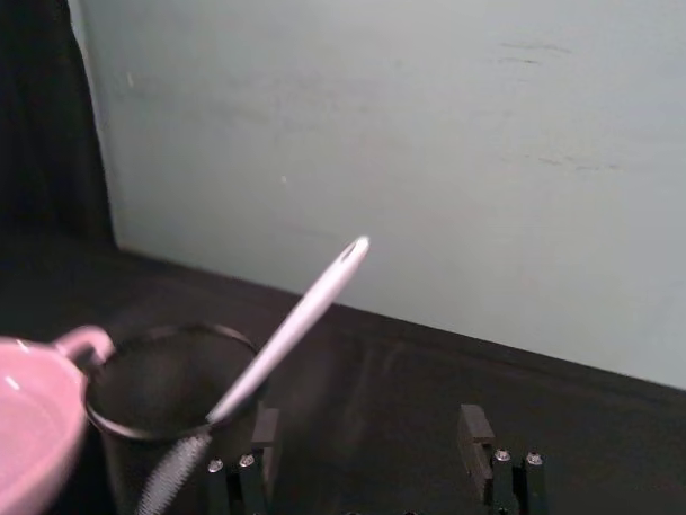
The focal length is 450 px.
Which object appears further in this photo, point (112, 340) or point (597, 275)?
point (597, 275)

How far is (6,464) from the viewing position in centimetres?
26.9

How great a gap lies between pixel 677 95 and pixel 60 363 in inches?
28.95

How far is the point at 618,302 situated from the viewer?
2.279ft

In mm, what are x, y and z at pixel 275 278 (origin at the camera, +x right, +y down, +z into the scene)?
(-135, 43, 886)

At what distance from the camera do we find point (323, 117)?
2.399 feet

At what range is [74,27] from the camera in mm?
797

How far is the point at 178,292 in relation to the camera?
1.592 ft

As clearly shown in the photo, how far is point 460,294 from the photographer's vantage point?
0.78 meters

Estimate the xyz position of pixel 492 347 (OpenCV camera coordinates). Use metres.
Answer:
(0.149, 0.090, 0.442)

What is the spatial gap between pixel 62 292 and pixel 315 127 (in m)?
0.45

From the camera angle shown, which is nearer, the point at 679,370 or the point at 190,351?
the point at 190,351

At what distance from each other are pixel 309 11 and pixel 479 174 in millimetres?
361

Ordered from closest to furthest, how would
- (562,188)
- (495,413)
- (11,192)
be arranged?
(495,413) < (562,188) < (11,192)

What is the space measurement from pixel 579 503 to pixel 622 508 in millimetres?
29

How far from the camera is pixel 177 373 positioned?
26.5 cm

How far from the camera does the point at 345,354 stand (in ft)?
1.37

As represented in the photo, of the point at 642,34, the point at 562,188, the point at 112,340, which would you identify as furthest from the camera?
the point at 562,188

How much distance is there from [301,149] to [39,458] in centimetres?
59.7

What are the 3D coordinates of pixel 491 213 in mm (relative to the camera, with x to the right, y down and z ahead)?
(235, -70, 704)

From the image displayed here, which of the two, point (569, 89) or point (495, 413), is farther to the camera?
point (569, 89)

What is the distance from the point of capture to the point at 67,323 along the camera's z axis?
422 mm

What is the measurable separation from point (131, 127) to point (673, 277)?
38.26 inches
